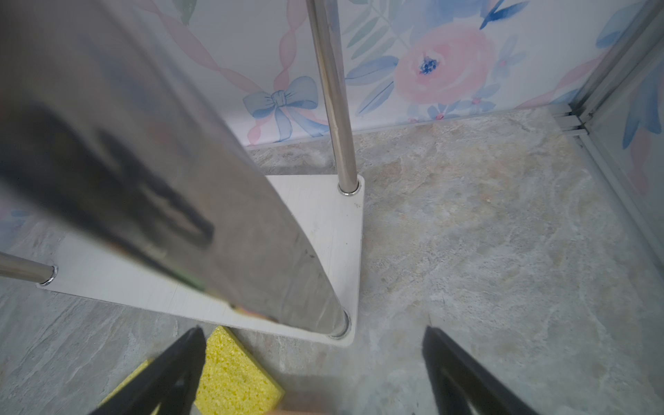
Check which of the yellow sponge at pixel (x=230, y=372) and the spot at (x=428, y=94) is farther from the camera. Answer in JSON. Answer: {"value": "spot at (x=428, y=94)"}
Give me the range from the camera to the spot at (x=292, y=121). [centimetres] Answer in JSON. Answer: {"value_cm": 46.1}
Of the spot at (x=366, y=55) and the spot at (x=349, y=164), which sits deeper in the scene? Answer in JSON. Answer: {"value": "spot at (x=366, y=55)"}
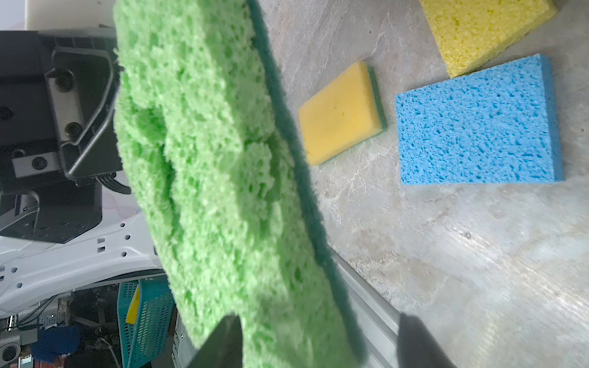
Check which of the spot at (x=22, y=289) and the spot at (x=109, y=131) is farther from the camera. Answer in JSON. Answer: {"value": "spot at (x=22, y=289)"}
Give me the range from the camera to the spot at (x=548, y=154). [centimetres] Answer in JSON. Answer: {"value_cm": 20.9}
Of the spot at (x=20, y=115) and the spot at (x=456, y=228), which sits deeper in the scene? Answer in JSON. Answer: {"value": "spot at (x=456, y=228)"}
